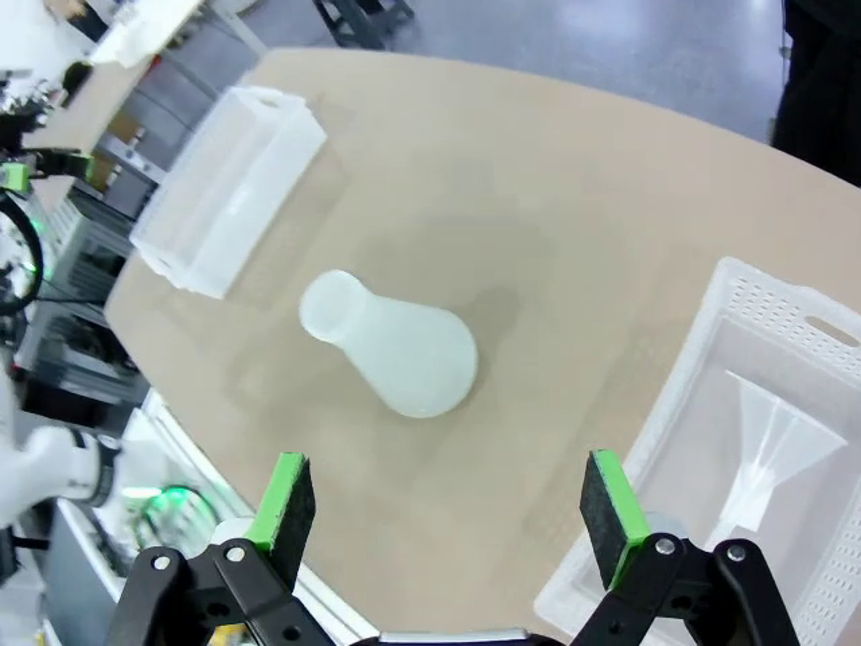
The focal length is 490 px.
Can you tell how far the funnel located at column 784, row 440 is from the camera (cm)?
=> 31.3 centimeters.
3.9 centimeters wide hole, the frosted conical flask located at column 413, row 353 pass or not
Write 1 for yes and 0 for no.
=> 0
Depth reading at the frosted conical flask located at column 413, row 353 (cm)?
=> 36.5 centimeters.
